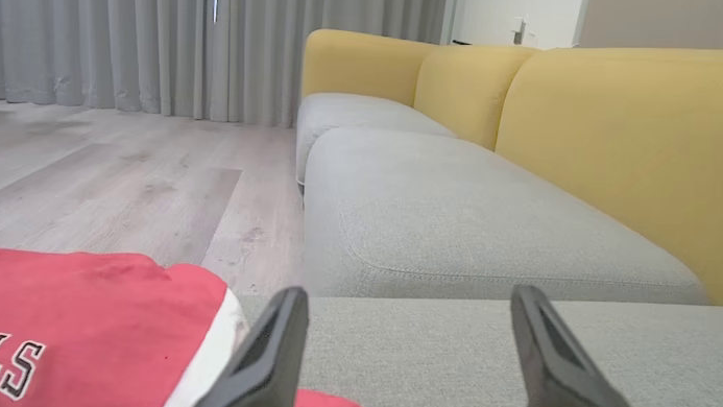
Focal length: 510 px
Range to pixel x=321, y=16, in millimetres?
3551 millimetres
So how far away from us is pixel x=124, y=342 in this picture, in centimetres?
22 centimetres
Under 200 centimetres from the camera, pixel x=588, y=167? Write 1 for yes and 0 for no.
1
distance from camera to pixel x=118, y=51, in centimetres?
348 centimetres
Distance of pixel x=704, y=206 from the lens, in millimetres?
789 millimetres
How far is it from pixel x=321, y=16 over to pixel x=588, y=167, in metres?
2.78 metres
